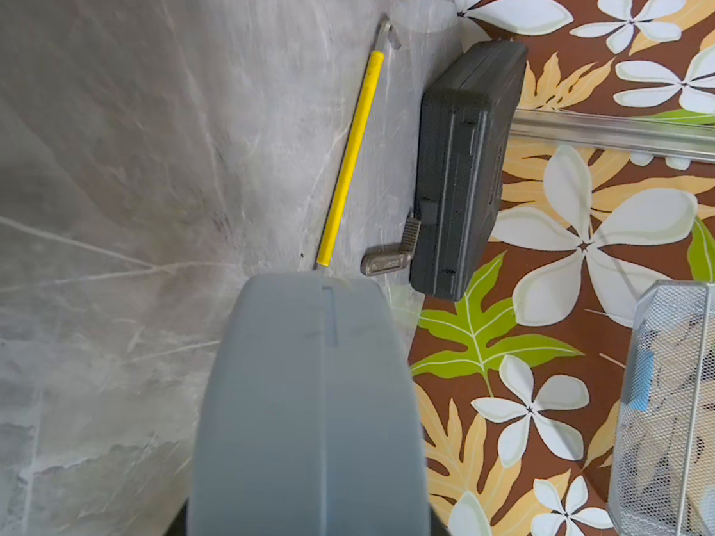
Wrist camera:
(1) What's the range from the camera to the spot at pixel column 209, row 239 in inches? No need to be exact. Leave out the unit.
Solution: 8
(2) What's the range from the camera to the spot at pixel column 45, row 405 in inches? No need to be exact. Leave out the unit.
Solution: 5
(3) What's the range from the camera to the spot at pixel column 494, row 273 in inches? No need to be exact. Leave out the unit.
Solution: 28
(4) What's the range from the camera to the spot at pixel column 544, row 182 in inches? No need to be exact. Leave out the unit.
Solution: 28
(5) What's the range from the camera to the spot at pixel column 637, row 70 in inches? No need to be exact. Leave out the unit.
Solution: 22
